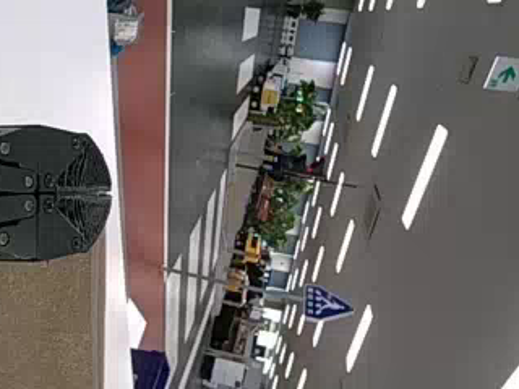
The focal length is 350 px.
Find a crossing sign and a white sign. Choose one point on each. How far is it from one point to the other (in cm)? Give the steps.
Crossing sign: at (325, 307), depth ≈ 344.8 cm
White sign: at (508, 72), depth ≈ 249.2 cm
Difference across the image ≈ 225.7 cm
Depth difference = 344.8 − 249.2 = 95.6 cm
Distance = √(difference across the image² + depth difference²) = √(225.7² + 95.6²) = 245.1 cm
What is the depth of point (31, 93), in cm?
37.3
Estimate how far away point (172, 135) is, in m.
3.499
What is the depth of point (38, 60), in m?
0.372
